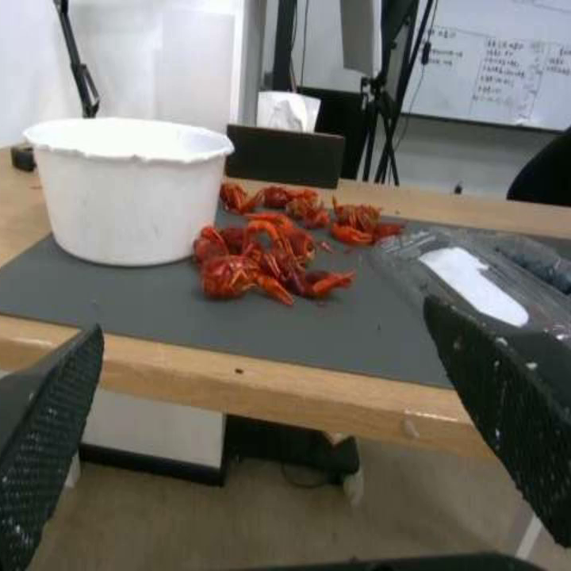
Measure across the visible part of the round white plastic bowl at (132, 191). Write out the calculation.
Real size ≈ 18.7 cm
Edges: (44, 191), (217, 191)
Size in the image = 217 - 44 = 173 px
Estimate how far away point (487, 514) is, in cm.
119.3
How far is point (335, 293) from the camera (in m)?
0.389
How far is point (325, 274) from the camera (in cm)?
38.6
